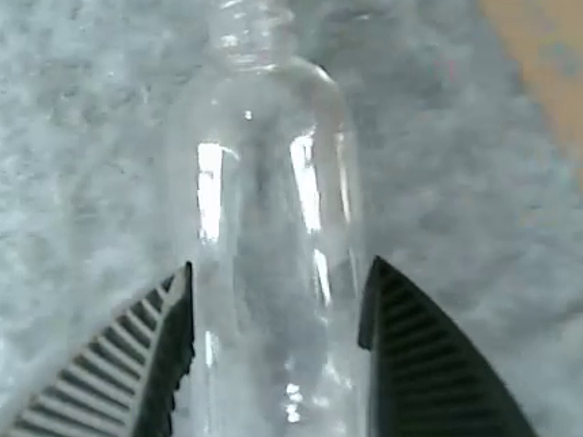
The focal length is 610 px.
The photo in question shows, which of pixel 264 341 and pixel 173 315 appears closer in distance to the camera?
pixel 173 315

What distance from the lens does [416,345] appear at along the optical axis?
0.344 ft

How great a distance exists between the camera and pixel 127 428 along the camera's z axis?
0.088 metres

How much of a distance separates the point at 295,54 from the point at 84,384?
0.087m

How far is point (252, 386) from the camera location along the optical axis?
148 mm

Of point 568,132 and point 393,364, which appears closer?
point 393,364

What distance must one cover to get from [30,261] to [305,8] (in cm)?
9.2

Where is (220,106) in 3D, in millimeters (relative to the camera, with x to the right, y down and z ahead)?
(-17, -26, 143)

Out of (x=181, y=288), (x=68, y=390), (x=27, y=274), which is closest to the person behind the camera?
(x=68, y=390)

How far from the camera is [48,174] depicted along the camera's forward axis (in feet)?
0.493

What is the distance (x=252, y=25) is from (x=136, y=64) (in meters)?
0.030

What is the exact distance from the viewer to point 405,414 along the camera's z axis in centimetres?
8.9

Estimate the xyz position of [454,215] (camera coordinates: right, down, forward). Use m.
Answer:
(0.038, -0.001, 0.146)

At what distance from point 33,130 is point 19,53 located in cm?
1.9

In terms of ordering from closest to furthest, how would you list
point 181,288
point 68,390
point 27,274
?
point 68,390 < point 181,288 < point 27,274

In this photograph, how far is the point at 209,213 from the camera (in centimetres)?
14.5

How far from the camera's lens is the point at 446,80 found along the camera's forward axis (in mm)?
142

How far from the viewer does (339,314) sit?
0.147m

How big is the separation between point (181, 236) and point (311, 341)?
4.0 centimetres

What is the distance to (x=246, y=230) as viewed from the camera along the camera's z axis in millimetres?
145

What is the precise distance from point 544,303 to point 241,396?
0.075 metres

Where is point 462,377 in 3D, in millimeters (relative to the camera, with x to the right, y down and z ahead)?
(27, 25, 97)
